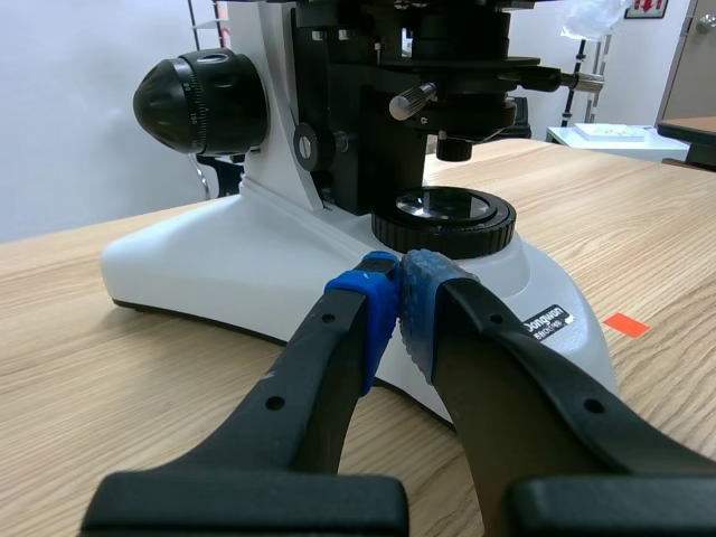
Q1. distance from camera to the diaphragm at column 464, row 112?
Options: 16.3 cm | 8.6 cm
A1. 16.3 cm

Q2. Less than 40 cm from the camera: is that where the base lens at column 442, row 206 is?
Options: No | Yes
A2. Yes

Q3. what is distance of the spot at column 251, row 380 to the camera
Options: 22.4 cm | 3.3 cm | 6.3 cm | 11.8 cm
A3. 22.4 cm

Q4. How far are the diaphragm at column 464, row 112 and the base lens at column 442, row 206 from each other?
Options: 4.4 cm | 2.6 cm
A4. 4.4 cm

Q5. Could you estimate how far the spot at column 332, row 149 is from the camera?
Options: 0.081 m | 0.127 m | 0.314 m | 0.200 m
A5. 0.200 m

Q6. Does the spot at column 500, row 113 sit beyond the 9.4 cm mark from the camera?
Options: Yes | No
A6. Yes

